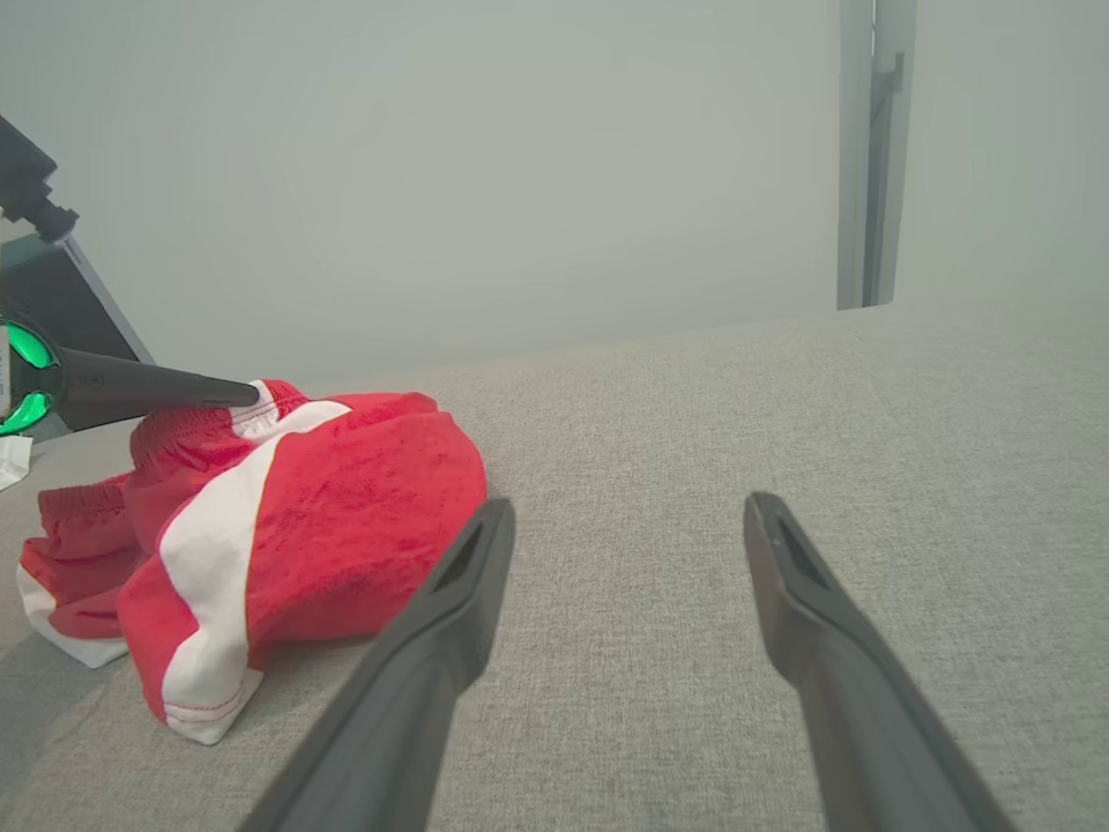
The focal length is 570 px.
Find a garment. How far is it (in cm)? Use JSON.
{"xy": [290, 506], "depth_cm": 19.3}
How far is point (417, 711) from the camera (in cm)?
6.7
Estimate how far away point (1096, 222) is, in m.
0.601
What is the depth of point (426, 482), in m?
0.220
